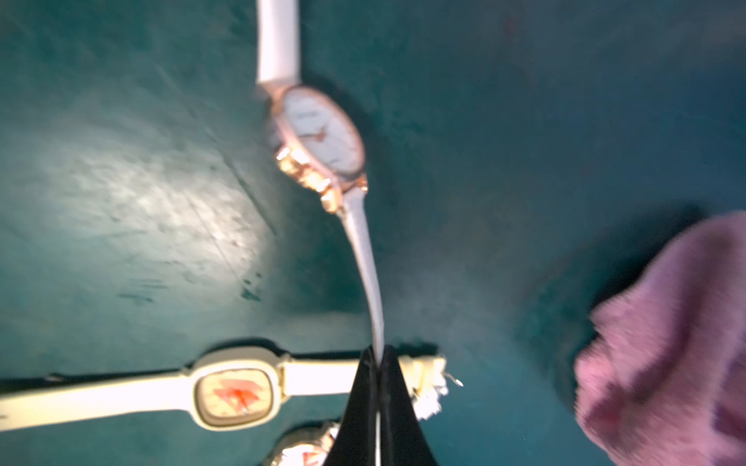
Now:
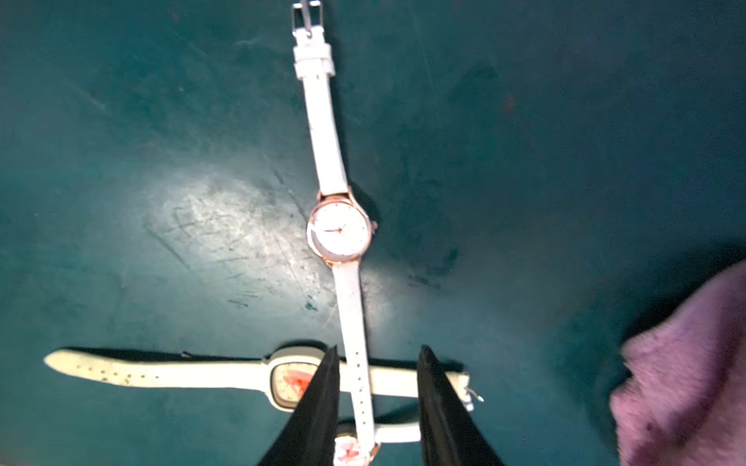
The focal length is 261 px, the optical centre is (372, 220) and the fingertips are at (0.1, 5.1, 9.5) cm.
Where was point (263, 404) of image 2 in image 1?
[187, 426]
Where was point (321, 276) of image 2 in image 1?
[262, 254]
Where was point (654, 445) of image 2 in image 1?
[612, 402]
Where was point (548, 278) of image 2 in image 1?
[531, 244]
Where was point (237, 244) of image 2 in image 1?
[125, 211]
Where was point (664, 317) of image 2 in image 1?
[633, 279]
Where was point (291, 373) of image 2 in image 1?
[226, 384]
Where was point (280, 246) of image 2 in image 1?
[198, 214]
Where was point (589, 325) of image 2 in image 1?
[564, 292]
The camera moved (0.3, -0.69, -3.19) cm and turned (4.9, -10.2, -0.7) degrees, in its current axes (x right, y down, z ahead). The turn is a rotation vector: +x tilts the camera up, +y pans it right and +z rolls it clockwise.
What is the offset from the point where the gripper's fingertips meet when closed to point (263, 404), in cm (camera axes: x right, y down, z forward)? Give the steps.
Same point in image 1: (187, 426)
Lens distortion: small
Corrected for the turn = (187, 426) rotated by (-4.9, 10.2, 0.7) degrees = (237, 438)
Parallax in y = 438 - 404 = 34 px
Pixels from centre = 438 - 220 = 218 px
Depth = (focal length * move down - pixels from centre * move ahead) / parallax = (261 * (-0.69) - 218 * (-3.19)) / 34 = (-180.09 - (-695.42)) / 34 = 515.33 / 34 = 15.2 cm
Right of the camera ≈ -6.3 cm
Down from the camera ≈ 10.1 cm
From the fingertips = (right, down, depth) - fingertips = (-6.3, 10.1, 15.2) - (0.1, 5.1, 9.5) = (-6.4, 5.0, 5.7) cm
Would closing now pinch that exact spot? no
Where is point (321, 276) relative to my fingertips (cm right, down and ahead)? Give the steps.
Same point in image 1: (262, 254)
Lens distortion: small
Corrected for the turn = (262, 254) rotated by (-4.9, 10.2, 0.7) degrees = (312, 273)
Parallax in x = 312 - 321 = -9 px, too small to triangulate
Estimated depth ≈ 13.5 cm
Right of the camera ≈ -2.6 cm
Down from the camera ≈ 2.7 cm
From the fingertips = (right, down, depth) - fingertips = (-2.6, 2.7, 13.5) - (0.1, 5.1, 9.5) = (-2.7, -2.4, 4.0) cm
Would closing now pinch that exact spot? no
